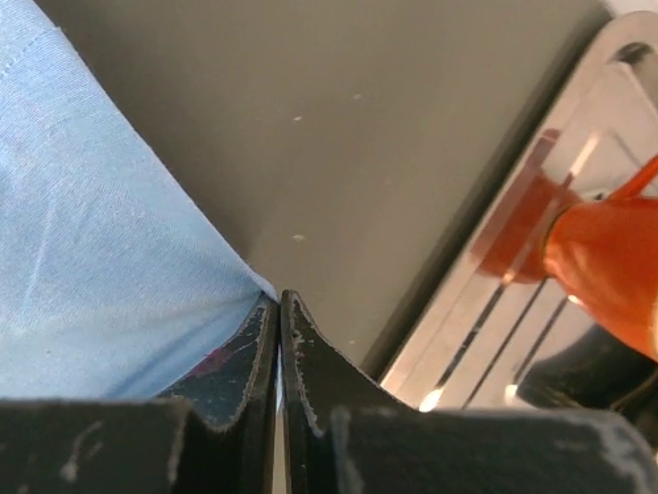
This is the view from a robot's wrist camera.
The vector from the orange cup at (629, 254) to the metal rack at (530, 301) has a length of 5.6 cm.
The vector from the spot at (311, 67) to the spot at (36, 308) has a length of 10.8 cm.
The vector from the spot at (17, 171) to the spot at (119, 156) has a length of 2.5 cm.
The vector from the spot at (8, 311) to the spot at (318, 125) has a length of 10.7 cm.
